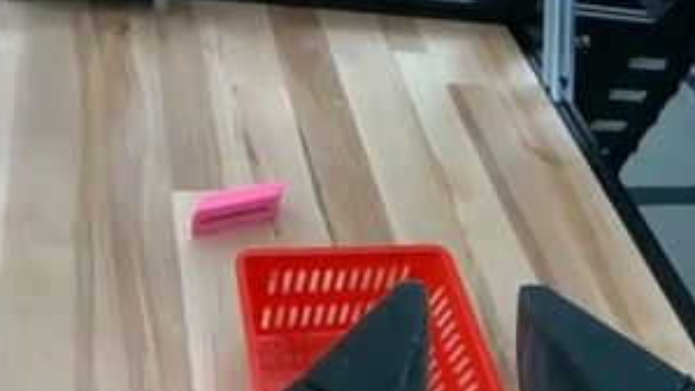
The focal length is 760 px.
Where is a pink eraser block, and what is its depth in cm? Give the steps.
Location: (242, 205)
Edges: (193, 216), (280, 199)
Size in pixels = sqrt((280 - 193)^2 + (216 - 199)^2) = 89 px
True size: about 5.1 cm
Depth = focal length * true size / size in pixels = 760 * 5.1 / 89 = 43.6 cm
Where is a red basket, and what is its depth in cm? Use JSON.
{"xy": [307, 287], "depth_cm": 38.7}
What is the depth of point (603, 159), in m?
0.605
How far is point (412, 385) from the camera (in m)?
0.076
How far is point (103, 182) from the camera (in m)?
0.438
